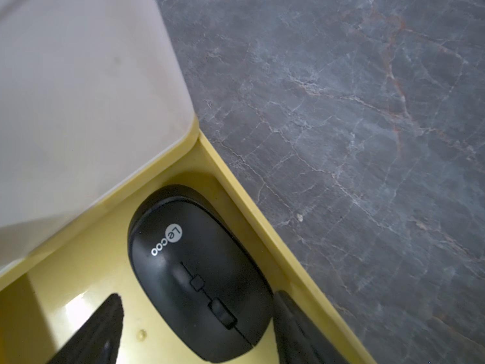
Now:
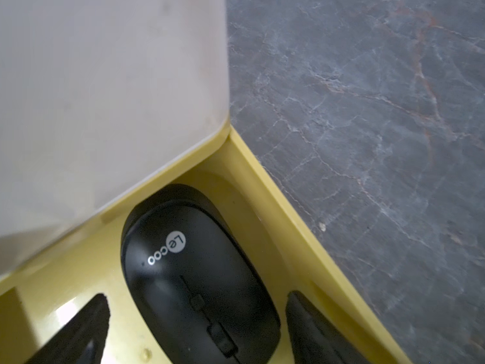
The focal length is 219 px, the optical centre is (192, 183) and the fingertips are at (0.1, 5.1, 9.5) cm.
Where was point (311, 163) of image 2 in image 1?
[290, 160]
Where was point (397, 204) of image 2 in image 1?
[367, 195]
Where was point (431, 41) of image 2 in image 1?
[401, 44]
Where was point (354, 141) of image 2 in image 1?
[329, 139]
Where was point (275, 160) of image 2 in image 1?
[258, 159]
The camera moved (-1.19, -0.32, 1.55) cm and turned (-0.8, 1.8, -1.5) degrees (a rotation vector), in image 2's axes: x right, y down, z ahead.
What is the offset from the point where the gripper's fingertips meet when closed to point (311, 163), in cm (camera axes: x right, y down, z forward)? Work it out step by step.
In image 1: (290, 160)
Lens distortion: small
Without the rotation = (290, 160) rotated by (0.8, -1.8, 1.5) degrees = (283, 160)
Disparity in x = 283 - 311 = -28 px
Pixels from centre = 283 - 192 = 91 px
Depth = (focal length · move right - pixels from centre · move ahead) / disparity = (219 · (-1.19) - 91 · 1.55) / (-28) = (-260.61 - 141.05) / (-28) = -401.66 / (-28) = 14.3 cm
Right of the camera = (x - centre x) · depth / focal length = (311 - 192) · 14.3 / 219 = 7.8 cm
Down from the camera = (y - centre y) · depth / focal length = (163 - 183) · 14.3 / 219 = -1.3 cm
Offset = (right, down, depth) - fingertips = (7.8, -1.3, 14.3) - (0.1, 5.1, 9.5) = (7.7, -6.4, 4.8) cm
Between the fingers? no
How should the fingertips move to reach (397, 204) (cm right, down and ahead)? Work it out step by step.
In image 1: (367, 195)
Lens distortion: small
Without the rotation = (367, 195) rotated by (0.8, -1.8, 1.5) degrees = (356, 196)
Disparity in x = 356 - 397 = -41 px
Pixels from centre = 356 - 192 = 164 px
Depth = (focal length · move right - pixels from centre · move ahead) / disparity = (219 · (-1.19) - 164 · 1.55) / (-41) = (-260.61 - 254.2) / (-41) = -514.81 / (-41) = 12.6 cm
Right of the camera = (x - centre x) · depth / focal length = (397 - 192) · 12.6 / 219 = 11.8 cm
Down from the camera = (y - centre y) · depth / focal length = (204 - 183) · 12.6 / 219 = 1.2 cm
Offset = (right, down, depth) - fingertips = (11.8, 1.2, 12.6) - (0.1, 5.1, 9.5) = (11.7, -3.9, 3.1) cm
Between the fingers? no
